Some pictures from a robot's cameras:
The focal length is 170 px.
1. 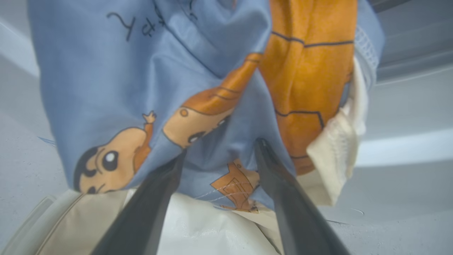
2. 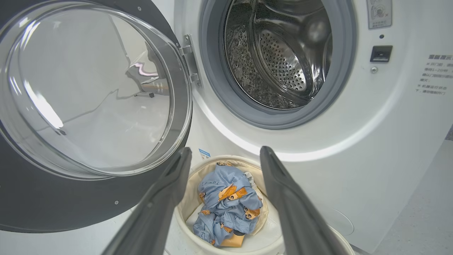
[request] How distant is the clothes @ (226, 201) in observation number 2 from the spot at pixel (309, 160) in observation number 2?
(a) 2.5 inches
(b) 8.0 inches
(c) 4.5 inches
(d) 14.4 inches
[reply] (b) 8.0 inches
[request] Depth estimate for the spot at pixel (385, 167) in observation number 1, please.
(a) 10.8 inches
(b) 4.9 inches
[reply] (b) 4.9 inches
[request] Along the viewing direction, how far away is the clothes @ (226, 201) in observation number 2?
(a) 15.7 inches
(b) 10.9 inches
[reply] (a) 15.7 inches
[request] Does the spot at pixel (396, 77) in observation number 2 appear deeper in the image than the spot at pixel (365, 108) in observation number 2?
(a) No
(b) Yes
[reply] (a) No
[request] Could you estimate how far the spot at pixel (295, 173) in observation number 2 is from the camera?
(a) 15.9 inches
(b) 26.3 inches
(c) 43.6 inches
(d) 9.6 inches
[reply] (a) 15.9 inches
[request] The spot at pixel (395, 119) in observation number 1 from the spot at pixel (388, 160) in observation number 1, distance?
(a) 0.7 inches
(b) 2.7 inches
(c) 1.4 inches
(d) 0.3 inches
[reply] (c) 1.4 inches
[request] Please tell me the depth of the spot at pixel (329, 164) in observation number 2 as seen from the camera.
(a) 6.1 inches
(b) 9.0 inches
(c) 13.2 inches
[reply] (c) 13.2 inches
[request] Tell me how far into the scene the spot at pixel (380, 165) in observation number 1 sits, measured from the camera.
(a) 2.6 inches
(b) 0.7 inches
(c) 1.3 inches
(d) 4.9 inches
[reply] (d) 4.9 inches
